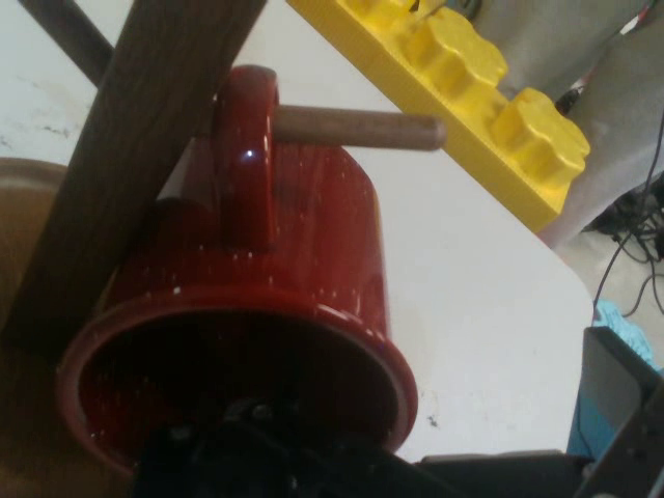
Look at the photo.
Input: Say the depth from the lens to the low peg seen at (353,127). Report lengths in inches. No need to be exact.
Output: Looks like 6 in.
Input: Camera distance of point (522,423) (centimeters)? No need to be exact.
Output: About 37 cm from the camera.
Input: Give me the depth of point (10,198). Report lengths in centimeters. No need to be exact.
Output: I'd say 26 cm.
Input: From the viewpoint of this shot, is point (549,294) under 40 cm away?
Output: No.
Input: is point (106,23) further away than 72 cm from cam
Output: No.
